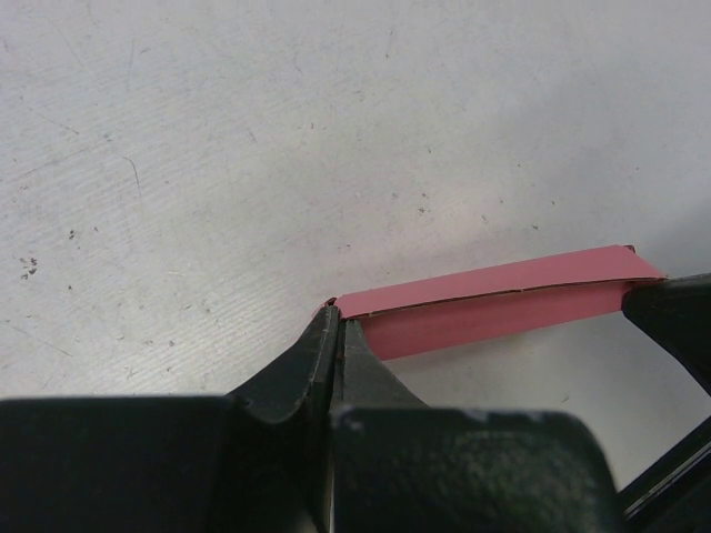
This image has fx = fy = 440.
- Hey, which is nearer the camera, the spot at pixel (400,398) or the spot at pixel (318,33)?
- the spot at pixel (400,398)
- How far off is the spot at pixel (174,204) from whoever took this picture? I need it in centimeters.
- ~23.8 centimetres
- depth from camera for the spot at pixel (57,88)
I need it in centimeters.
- ~24.3 centimetres
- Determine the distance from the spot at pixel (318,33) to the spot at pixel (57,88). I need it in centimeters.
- ~15.5 centimetres
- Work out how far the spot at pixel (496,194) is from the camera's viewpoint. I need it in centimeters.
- ~26.4 centimetres
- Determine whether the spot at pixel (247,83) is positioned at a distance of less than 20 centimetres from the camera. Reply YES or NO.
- NO
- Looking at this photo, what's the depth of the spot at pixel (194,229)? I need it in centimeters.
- ~23.6 centimetres
